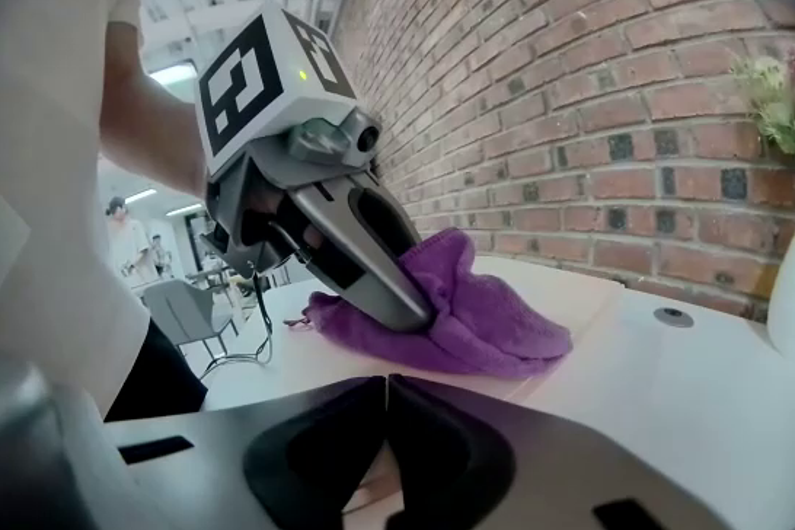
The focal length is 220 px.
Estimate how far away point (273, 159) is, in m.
0.103
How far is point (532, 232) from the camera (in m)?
0.440
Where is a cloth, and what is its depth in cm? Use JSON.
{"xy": [484, 331], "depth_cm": 12.5}
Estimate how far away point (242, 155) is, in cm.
9.9
